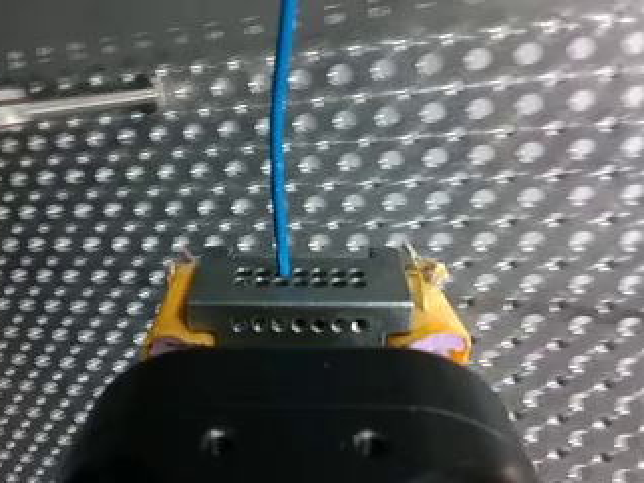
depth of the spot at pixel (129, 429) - 7.3 centimeters.
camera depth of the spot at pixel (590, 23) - 25.4 centimeters.
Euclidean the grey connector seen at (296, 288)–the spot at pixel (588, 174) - 20.4 centimeters.
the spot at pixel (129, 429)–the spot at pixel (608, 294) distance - 26.1 centimeters.
